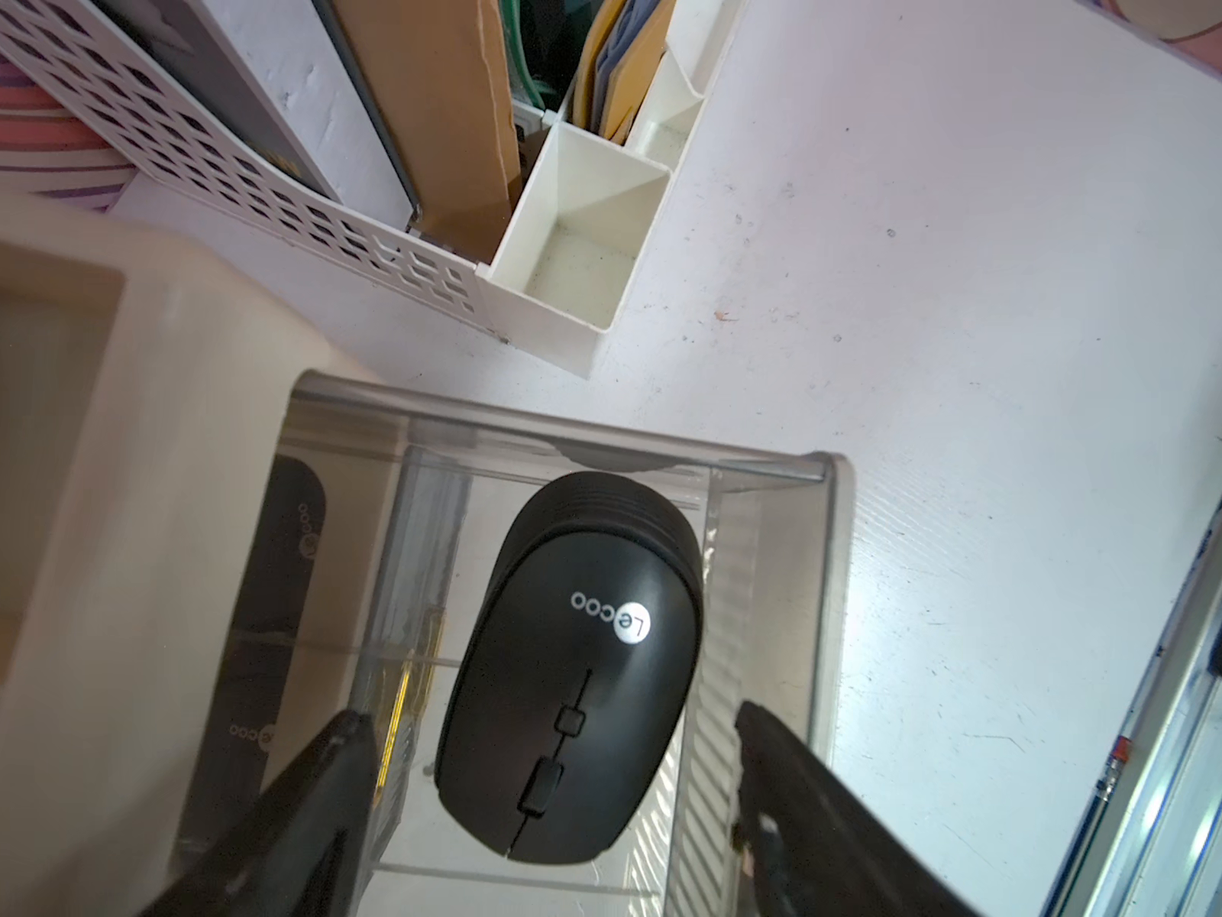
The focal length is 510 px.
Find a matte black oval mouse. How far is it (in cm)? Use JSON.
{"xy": [575, 673], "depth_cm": 11.1}
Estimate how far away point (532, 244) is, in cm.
29.6
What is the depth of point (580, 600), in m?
0.112
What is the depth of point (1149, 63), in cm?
34.9
